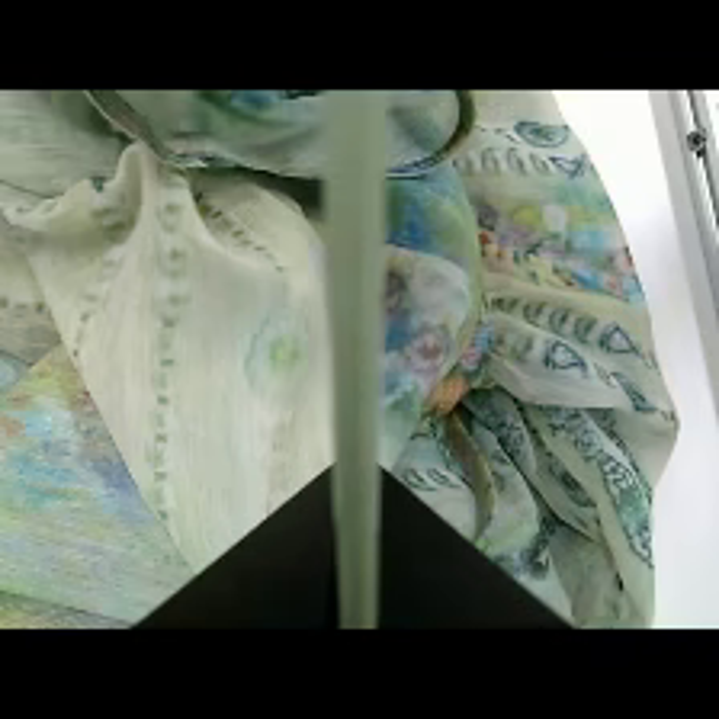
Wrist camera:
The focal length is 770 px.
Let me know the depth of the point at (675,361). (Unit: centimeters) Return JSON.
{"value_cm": 31.7}
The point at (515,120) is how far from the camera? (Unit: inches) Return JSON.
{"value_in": 12.1}
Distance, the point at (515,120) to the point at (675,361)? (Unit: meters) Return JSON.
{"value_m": 0.118}
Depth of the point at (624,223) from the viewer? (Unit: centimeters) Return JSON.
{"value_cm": 32.3}
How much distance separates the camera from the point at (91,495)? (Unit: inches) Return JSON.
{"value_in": 7.8}
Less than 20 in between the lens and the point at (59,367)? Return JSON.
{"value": true}
